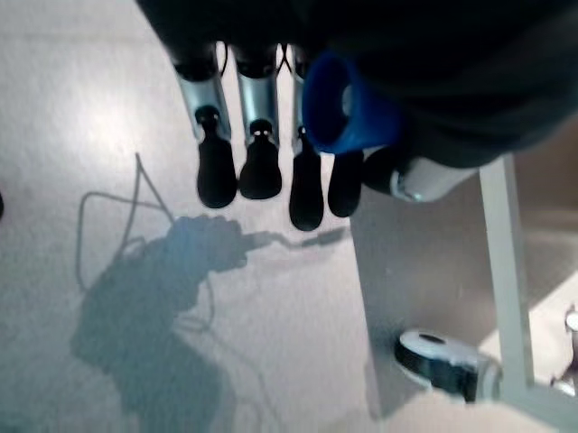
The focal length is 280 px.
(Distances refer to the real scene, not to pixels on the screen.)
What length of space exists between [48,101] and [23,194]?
0.329 ft

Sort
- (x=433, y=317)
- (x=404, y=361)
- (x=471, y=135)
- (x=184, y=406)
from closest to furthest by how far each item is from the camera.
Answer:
(x=471, y=135) → (x=184, y=406) → (x=404, y=361) → (x=433, y=317)

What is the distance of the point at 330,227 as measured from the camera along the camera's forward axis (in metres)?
0.445

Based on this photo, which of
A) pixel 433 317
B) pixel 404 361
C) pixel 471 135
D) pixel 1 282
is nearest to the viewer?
pixel 471 135

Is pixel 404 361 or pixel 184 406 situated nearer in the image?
pixel 184 406

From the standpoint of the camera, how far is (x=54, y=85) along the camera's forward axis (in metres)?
0.299

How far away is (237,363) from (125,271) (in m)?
0.185

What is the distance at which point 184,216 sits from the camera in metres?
0.354

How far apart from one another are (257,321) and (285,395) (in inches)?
4.84

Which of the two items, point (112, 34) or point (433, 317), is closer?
point (112, 34)

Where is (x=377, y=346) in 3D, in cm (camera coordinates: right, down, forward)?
(14.4, 20.6, 48.9)

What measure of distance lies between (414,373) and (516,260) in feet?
0.726

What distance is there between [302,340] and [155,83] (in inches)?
15.57

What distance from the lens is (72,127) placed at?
305mm

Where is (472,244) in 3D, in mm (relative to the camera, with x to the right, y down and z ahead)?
(375, 36, 598)

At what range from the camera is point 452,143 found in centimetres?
7.2

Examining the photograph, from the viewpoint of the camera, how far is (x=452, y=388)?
1.276ft

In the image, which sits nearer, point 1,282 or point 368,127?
point 368,127

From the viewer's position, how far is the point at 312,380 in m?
0.434

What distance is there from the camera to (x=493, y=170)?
354 millimetres

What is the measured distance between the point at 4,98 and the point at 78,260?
0.175 metres

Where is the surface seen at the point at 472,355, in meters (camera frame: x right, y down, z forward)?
(0.254, 0.184, 0.404)

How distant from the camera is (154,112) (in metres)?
0.342
